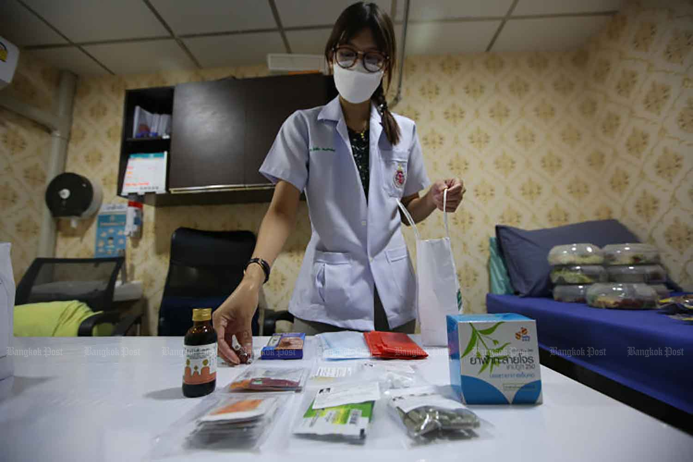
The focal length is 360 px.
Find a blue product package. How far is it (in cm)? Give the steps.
Pixel: (494, 359)
Opposite edges: (448, 315), (540, 402)
Apparent span = √((540 − 448)² + (402 − 315)²) = 127 px
True span ≈ 18.5 cm
Distance from the camera = focal length × true span ÷ apparent span = 360 × 18.5 ÷ 127 = 52.4 cm
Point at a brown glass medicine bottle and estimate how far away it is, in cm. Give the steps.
Pixel: (200, 355)
Opposite edges: (197, 396), (203, 308)
Apparent span = √((203 − 197)² + (396 − 308)²) = 88 px
True span ≈ 13.5 cm
Distance from the camera = focal length × true span ÷ apparent span = 360 × 13.5 ÷ 88 = 55.2 cm
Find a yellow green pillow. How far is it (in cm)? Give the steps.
Pixel: (55, 320)
Opposite edges: (15, 319), (112, 324)
Apparent span = √((112 − 15)² + (324 − 319)²) = 97 px
True span ≈ 43.9 cm
Distance from the camera = focal length × true span ÷ apparent span = 360 × 43.9 ÷ 97 = 162.9 cm
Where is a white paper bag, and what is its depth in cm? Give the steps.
Pixel: (435, 284)
Opposite edges: (438, 345), (443, 192)
Apparent span = √((443 − 438)² + (345 − 192)²) = 153 px
True span ≈ 33.0 cm
Distance from the camera = focal length × true span ÷ apparent span = 360 × 33.0 ÷ 153 = 77.6 cm
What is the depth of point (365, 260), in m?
1.00
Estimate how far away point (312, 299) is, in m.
0.98
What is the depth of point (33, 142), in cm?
225.7
